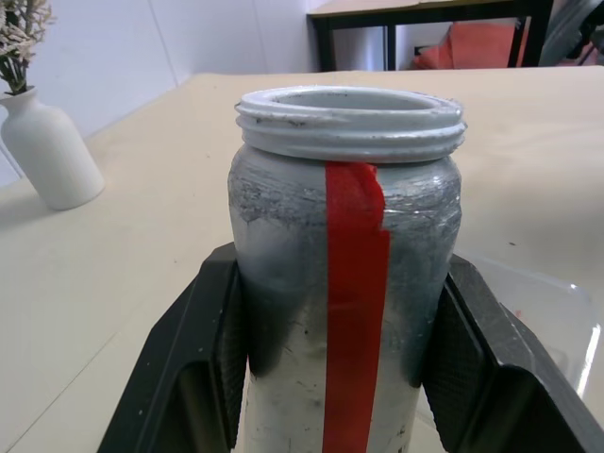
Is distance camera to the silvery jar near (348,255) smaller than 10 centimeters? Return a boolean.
True
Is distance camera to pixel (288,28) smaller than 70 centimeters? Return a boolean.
False
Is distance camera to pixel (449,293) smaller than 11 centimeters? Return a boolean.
True
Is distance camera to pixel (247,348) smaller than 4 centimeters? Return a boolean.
False
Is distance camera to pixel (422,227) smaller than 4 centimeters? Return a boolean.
False
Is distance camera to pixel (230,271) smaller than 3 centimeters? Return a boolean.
False
